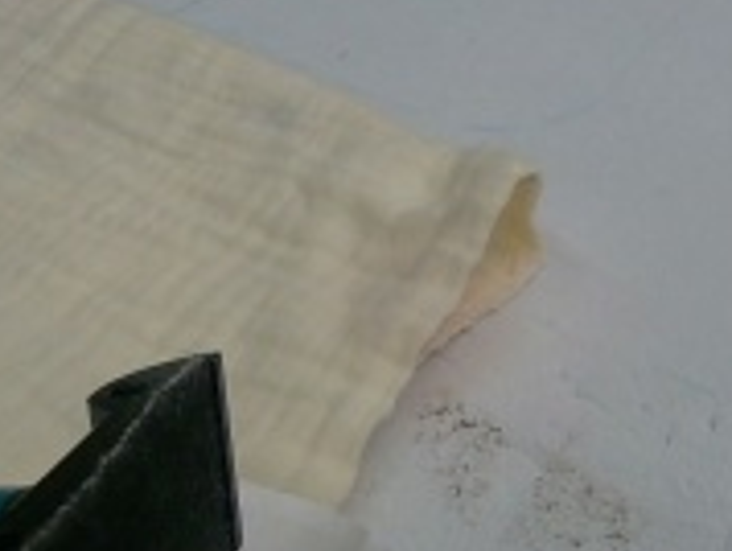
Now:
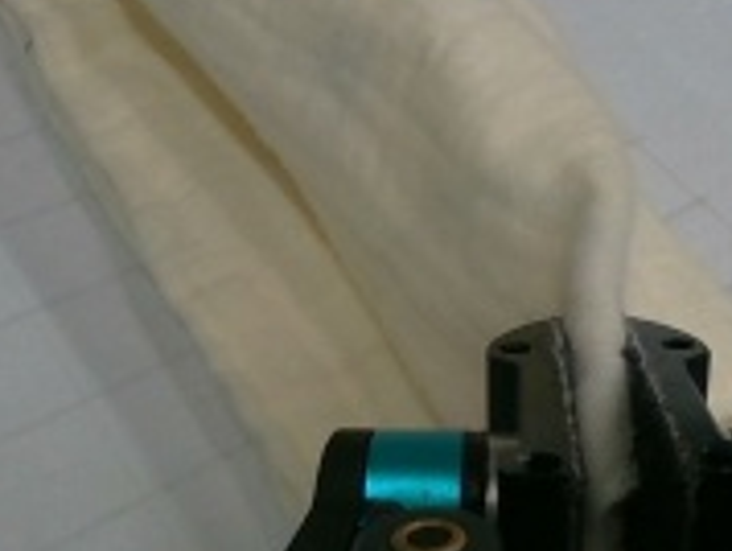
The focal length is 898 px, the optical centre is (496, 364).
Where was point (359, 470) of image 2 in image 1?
on the gripper
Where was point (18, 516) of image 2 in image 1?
out of view
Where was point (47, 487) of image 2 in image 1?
out of view
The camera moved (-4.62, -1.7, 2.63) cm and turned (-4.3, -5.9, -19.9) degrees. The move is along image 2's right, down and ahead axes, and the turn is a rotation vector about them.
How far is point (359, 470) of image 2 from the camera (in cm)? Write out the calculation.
Match in image 1: it moves with the camera, so can't triangulate
Depth ~ 8.3 cm
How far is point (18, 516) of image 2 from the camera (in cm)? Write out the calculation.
Match in image 1: out of view, so can't triangulate
Depth ~ 12.2 cm
